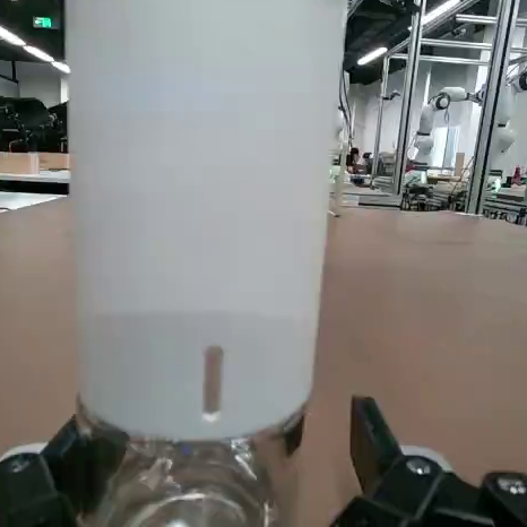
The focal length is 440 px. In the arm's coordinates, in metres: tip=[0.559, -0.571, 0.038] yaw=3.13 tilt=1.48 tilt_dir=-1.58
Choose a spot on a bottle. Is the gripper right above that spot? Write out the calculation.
Bottle: at (182, 492)
Going straight down, the gripper lands at: (231, 512)
Error right in the image ~ -0.008 m
Error up in the image ~ -0.052 m, ignoring height (the point only appears above the landing spot because of the viewpoint)
Image right, in the arm's axes = (cos(yaw), sin(yaw)) = (cos(3.13), sin(3.13)) = (-1.000, 0.012)
Image up, in the arm's axes = (-sin(yaw), cos(yaw)) = (-0.012, -1.000)
Move = error right * image right + error up * image up = -0.008 * (-1.000, 0.012) + (-0.052) * (-0.012, -1.000) = (0.009, 0.052) m
Target = tip + move = (0.559, -0.571) + (0.009, 0.052) = (0.568, -0.519) m
Distance to move = sqrt(0.009**2 + 0.052**2) = 0.053 m
Lined up (within 0.02 m)? 0.053 >= 0.02, so no
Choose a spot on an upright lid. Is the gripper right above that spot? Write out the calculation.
Upright lid: at (201, 187)
Going straight down, the gripper lands at: (231, 512)
Error right in the image ~ -0.005 m
Error up in the image ~ -0.051 m, ignoring height (the point only appears above the landing spot because of the viewpoint)
Image right, in the arm's axes = (cos(yaw), sin(yaw)) = (cos(3.13), sin(3.13)) = (-1.000, 0.012)
Image up, in the arm's axes = (-sin(yaw), cos(yaw)) = (-0.012, -1.000)
Move = error right * image right + error up * image up = -0.005 * (-1.000, 0.012) + (-0.051) * (-0.012, -1.000) = (0.006, 0.051) m
Target = tip + move = (0.559, -0.571) + (0.006, 0.051) = (0.565, -0.520) m
Distance to move = sqrt(0.006**2 + 0.051**2) = 0.051 m
Lined up (within 0.02 m)? 0.051 >= 0.02, so no
